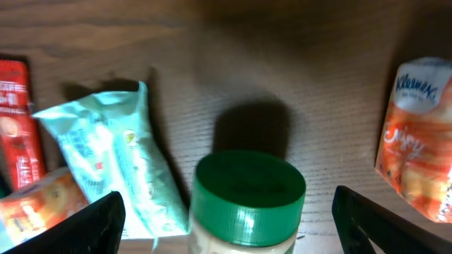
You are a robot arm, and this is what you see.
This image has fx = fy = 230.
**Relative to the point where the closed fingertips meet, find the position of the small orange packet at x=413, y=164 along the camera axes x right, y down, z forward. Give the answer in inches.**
(3.9, -0.6, 1.0)

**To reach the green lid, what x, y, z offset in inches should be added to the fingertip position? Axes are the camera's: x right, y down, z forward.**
(0.6, -0.1, 1.1)

